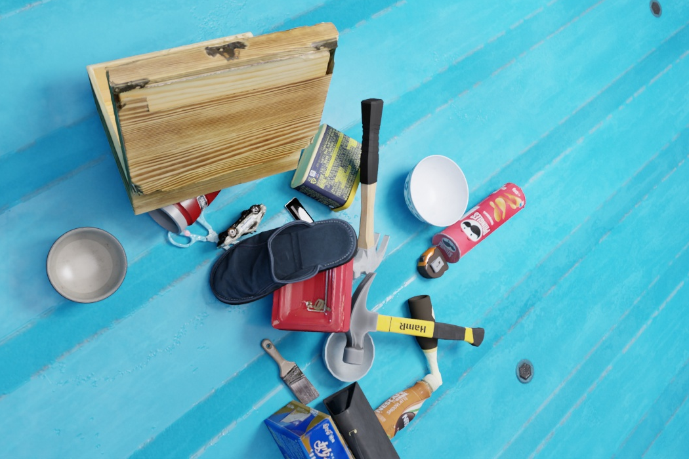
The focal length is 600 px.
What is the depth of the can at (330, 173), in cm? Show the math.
Opposite edges: (349, 137), (314, 200)
True size across the view ≈ 13.6 cm
Apparent size = sqrt((349 - 314)^2 + (200 - 137)^2) = 72 px
Depth = focal length * true size / apparent size = 600 * 13.6 / 72 = 113.3 cm
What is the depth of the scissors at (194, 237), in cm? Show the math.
Opposite edges: (172, 244), (210, 225)
True size across the view ≈ 7.6 cm
Apparent size = sqrt((210 - 172)^2 + (244 - 225)^2) = 42 px
Depth = focal length * true size / apparent size = 600 * 7.6 / 42 = 108.6 cm
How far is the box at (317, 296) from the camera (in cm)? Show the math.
Opposite edges: (272, 296), (351, 296)
True size across the view ≈ 13.8 cm
Apparent size = 351 - 272 = 79 px
Depth = focal length * true size / apparent size = 600 * 13.8 / 79 = 104.8 cm
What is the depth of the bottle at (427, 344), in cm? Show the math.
Opposite edges: (417, 295), (436, 390)
True size across the view ≈ 19.4 cm
Apparent size = sqrt((436 - 417)^2 + (390 - 295)^2) = 97 px
Depth = focal length * true size / apparent size = 600 * 19.4 / 97 = 120.0 cm
